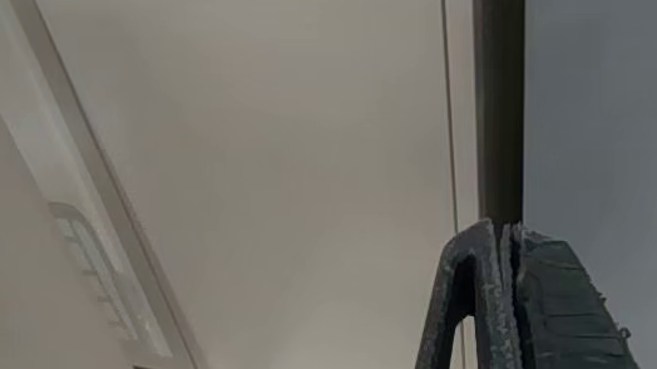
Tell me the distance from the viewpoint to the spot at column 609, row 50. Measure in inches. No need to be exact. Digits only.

16

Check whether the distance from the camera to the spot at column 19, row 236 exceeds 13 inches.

yes

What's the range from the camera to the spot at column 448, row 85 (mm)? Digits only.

544

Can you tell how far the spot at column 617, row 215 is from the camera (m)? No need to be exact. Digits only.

0.46

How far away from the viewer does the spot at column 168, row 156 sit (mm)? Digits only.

684

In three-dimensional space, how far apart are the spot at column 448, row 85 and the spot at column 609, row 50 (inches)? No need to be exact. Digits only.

6

